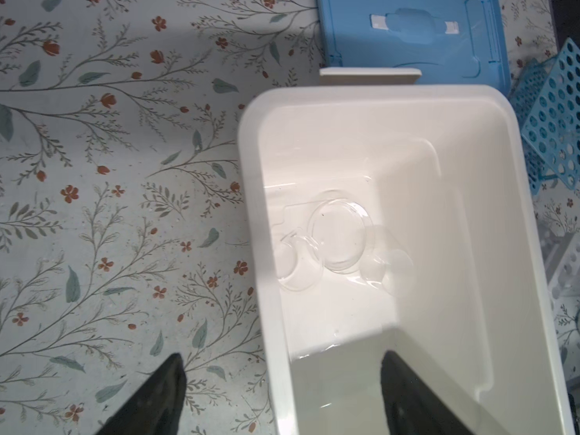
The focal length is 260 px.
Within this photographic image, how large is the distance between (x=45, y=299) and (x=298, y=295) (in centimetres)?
27.2

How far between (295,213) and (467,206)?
18.5cm

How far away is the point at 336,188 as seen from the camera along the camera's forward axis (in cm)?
36.5

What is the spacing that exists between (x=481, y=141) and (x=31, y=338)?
465 mm

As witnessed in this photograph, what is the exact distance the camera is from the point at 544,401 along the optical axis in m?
0.23

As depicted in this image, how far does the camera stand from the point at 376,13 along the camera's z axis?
40.0 cm

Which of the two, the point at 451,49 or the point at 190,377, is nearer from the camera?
the point at 190,377

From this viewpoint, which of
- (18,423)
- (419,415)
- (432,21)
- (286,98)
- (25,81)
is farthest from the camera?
(432,21)

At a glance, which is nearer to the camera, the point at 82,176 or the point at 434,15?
the point at 82,176

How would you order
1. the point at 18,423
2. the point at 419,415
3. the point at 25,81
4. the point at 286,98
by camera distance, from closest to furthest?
the point at 419,415 → the point at 286,98 → the point at 18,423 → the point at 25,81

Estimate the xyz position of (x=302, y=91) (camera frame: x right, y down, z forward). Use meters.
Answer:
(0.008, -0.077, 0.172)

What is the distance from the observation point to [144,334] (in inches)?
11.24

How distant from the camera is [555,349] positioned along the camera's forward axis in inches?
8.66

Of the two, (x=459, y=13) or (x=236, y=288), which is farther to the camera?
(x=459, y=13)

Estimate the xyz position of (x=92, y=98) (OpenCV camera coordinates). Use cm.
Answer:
(-22.0, -12.4, 28.7)

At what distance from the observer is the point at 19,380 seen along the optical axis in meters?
0.25

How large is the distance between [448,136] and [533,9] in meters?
0.50

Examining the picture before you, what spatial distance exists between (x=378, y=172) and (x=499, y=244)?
169 millimetres

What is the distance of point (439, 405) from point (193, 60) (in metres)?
0.38

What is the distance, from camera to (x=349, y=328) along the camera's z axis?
0.36m

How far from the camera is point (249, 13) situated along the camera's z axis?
347 mm

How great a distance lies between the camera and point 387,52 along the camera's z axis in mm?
400

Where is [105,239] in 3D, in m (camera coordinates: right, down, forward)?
(-0.201, 0.023, 0.281)
